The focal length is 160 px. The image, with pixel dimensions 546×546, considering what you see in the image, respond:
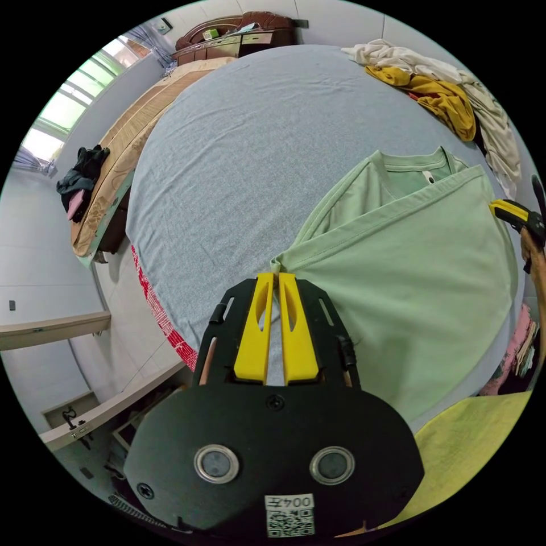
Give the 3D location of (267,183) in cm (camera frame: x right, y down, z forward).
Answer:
(-1.1, -12.7, 19.4)

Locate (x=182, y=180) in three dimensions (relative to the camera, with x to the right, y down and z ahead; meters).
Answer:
(-0.159, -0.167, 0.215)

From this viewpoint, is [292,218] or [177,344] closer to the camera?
[292,218]

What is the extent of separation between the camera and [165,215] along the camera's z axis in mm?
219

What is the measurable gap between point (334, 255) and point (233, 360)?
0.532ft

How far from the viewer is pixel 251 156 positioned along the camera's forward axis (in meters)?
0.198

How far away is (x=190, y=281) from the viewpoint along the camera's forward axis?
8.29 inches

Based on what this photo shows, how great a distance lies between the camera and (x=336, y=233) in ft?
0.587

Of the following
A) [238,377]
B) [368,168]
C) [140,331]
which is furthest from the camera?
[140,331]

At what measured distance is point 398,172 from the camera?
0.166 m

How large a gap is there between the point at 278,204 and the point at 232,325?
166 millimetres

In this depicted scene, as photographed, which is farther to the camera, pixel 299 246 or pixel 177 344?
pixel 177 344

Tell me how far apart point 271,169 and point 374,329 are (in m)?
0.257

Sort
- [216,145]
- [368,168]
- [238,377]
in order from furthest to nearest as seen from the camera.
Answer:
[216,145], [368,168], [238,377]

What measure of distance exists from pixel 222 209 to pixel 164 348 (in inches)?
63.32

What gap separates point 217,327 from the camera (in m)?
0.079

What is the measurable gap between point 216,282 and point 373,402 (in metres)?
0.202

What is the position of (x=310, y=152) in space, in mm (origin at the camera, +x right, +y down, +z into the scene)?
(51, -182, 185)

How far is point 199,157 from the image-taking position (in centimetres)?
21.1

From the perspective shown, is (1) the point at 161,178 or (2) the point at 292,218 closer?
(2) the point at 292,218

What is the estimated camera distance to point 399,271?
0.172m

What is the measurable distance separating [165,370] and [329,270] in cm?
162.5

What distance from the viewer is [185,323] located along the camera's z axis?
21.1 cm
